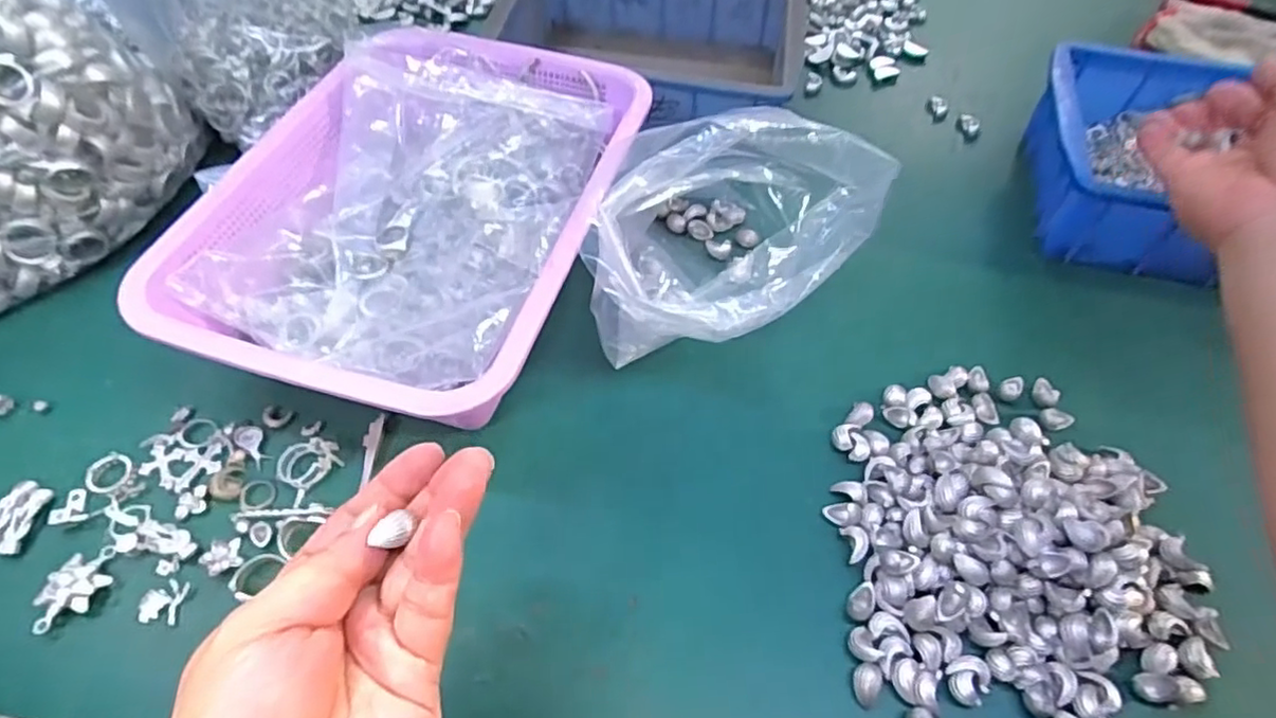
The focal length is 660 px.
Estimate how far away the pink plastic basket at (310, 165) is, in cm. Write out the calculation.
Edges: (464, 33), (292, 383)
Real span: about 25.2 cm
Apparent span = sqrt((464 - 292)^2 + (383 - 33)^2) = 390 px
Distance = focal length * real span / apparent span = 660 * 25.2 / 390 = 42.6 cm
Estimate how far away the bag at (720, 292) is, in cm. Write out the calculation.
Edges: (581, 250), (900, 167)
Real span: about 20.4 cm
Apparent span = sqrt((900 - 581)^2 + (250 - 167)^2) = 330 px
Distance = focal length * real span / apparent span = 660 * 20.4 / 330 = 40.8 cm
